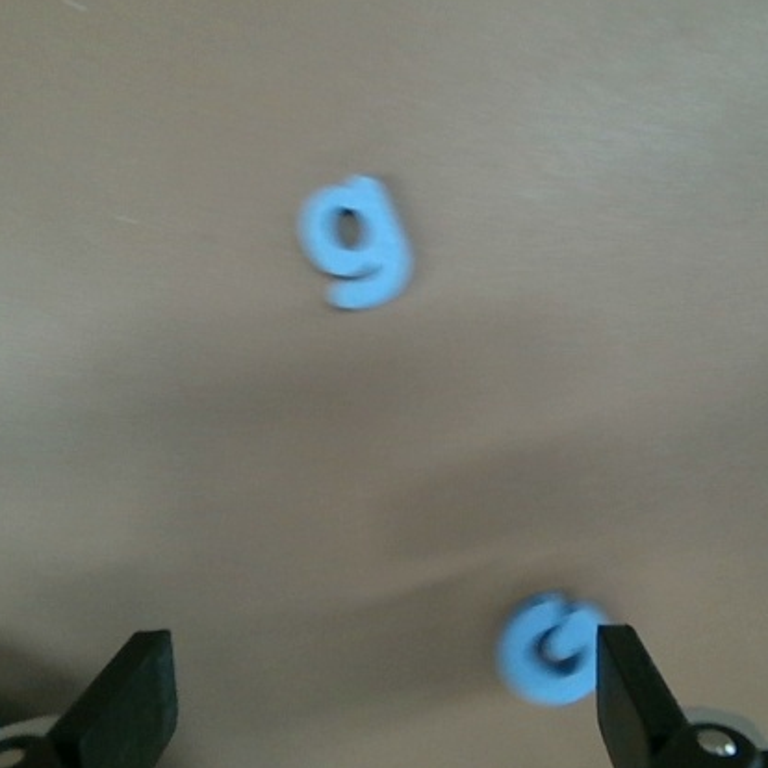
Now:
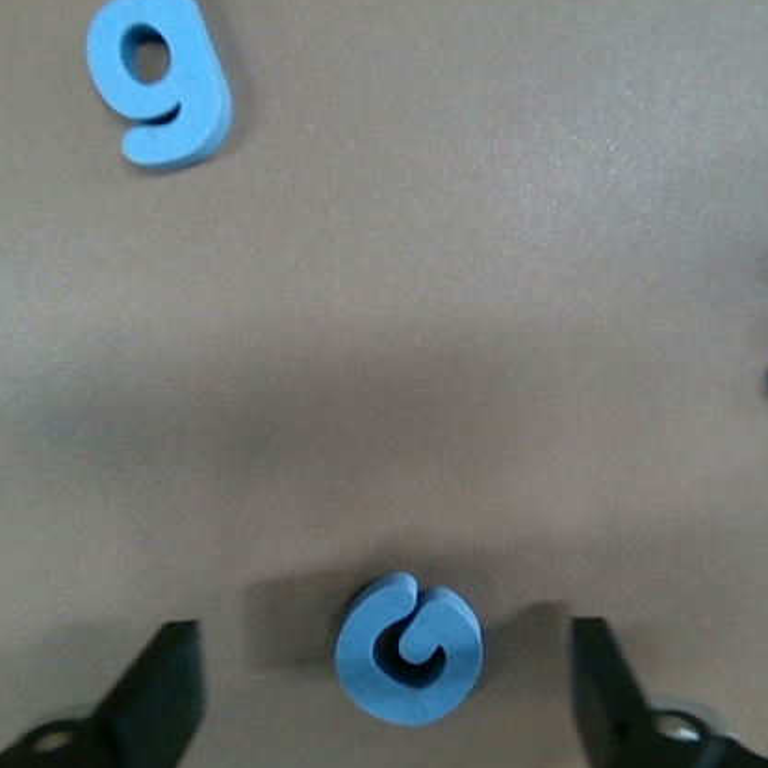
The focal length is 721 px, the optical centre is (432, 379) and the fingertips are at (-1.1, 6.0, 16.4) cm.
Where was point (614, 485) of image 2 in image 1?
[701, 520]
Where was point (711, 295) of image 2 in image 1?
out of view
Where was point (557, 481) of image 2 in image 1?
[658, 518]
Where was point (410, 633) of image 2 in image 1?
[557, 638]
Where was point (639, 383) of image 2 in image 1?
[716, 443]
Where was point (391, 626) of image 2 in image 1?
[539, 633]
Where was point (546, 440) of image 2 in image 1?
[648, 490]
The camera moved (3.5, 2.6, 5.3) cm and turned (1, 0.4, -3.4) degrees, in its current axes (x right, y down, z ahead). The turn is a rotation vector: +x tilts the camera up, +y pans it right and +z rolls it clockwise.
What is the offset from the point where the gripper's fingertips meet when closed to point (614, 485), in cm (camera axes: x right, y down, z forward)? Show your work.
Same point in image 1: (701, 520)
Lens distortion: small
Corrected for the turn = (701, 520) rotated by (-1, -0.4, 3.4) degrees = (687, 548)
Shift in x = 687 - 614 = 73 px
Pixels from centre = 687 - 432 = 255 px
Depth = (focal length * move right - pixels from centre * move ahead) / shift = (721 * 3.5 - 255 * 5.3) / 73 = (2523.5 - 1351.5) / 73 = 1172 / 73 = 16.1 cm
Right of the camera = (x - centre x) * depth / focal length = (614 - 432) * 16.1 / 721 = 4.1 cm
Down from the camera = (y - centre y) * depth / focal length = (485 - 379) * 16.1 / 721 = 2.4 cm
Offset = (right, down, depth) - fingertips = (4.1, 2.4, 16.1) - (-1.1, 6.0, 16.4) = (5.2, -3.6, -0.3) cm
Between the fingers? no
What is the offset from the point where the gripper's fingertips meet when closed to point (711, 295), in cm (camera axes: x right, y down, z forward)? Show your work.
Same point in image 1: out of view, so can't triangulate
Depth by eye ≈ 15.1 cm
Right of the camera = (x - centre x) * depth / focal length = (711 - 432) * 15.1 / 721 = 5.8 cm
Down from the camera = (y - centre y) * depth / focal length = (295 - 379) * 15.1 / 721 = -1.8 cm
Offset = (right, down, depth) - fingertips = (5.8, -1.8, 15.1) - (-1.1, 6.0, 16.4) = (6.9, -7.8, -1.3) cm
Between the fingers? no
